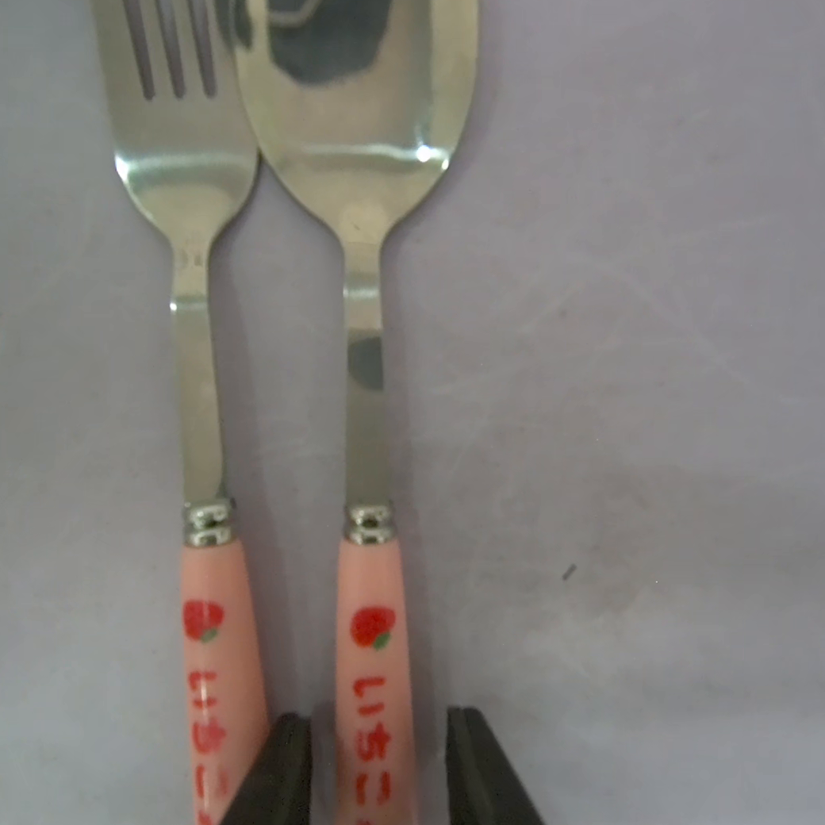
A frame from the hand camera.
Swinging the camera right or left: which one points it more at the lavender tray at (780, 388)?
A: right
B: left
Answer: A
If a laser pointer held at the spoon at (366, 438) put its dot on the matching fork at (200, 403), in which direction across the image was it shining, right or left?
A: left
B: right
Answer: A
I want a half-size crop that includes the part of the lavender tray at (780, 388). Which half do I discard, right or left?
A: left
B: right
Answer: A
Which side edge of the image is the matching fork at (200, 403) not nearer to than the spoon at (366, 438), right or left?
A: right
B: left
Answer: A
